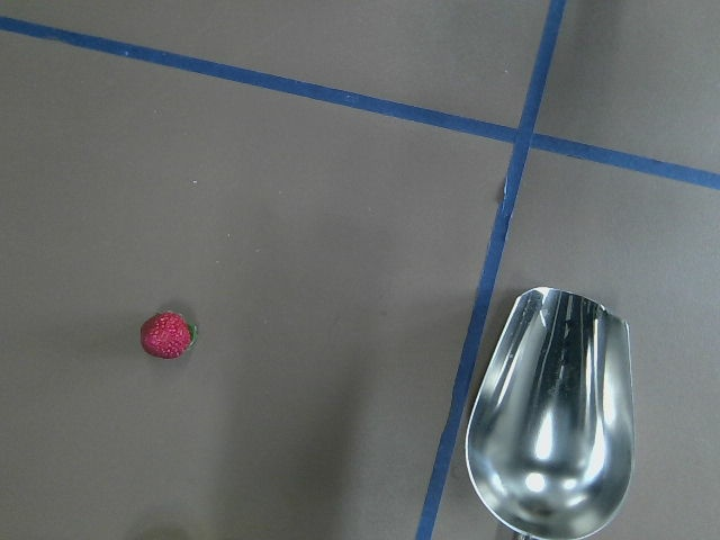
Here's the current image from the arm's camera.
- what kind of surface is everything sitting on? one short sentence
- It's a plain grey surface with blue lines crossing it.
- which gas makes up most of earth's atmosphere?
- Nitrogen
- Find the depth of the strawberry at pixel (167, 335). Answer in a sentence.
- The camera is 34.1 centimetres from the strawberry at pixel (167, 335).
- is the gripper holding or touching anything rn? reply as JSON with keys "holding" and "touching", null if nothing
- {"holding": null, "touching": null}
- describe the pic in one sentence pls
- A small red strawberry and a shiny metal scoop lie on a grey surface marked with crossing blue lines.
